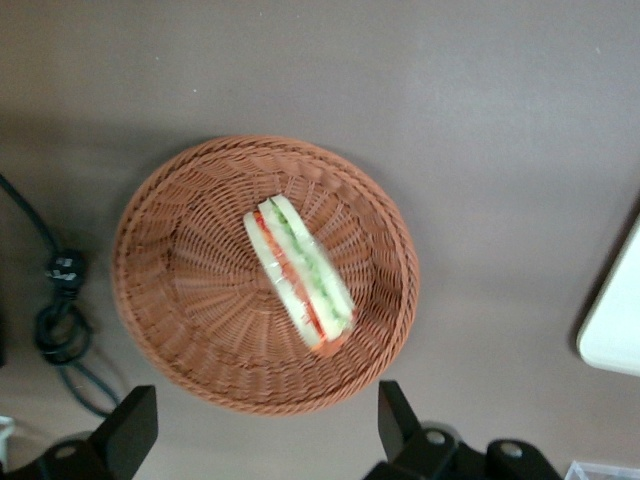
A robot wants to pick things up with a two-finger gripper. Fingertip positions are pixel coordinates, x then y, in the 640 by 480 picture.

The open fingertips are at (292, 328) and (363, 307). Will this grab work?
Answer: Yes

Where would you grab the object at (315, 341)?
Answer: [[287, 323], [348, 281]]

